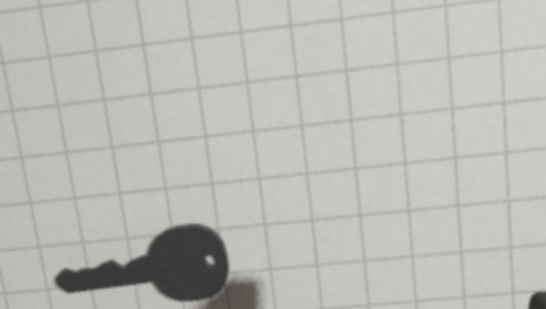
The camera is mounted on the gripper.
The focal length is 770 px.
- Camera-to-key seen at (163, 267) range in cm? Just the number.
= 23.6
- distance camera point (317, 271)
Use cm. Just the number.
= 23.7
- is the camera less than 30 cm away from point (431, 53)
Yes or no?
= Yes
